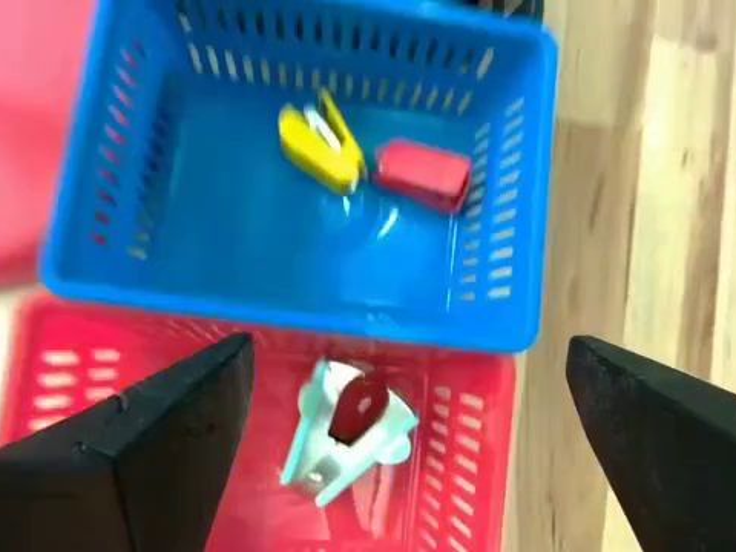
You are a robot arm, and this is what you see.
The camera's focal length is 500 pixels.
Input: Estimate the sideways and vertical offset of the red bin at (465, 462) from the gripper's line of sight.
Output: 2.4 centimeters right; 6.6 centimeters down
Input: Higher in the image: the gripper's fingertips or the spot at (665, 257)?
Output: the spot at (665, 257)
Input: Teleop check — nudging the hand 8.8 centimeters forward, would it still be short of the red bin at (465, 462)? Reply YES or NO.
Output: NO
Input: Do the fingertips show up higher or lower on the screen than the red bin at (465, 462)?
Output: higher
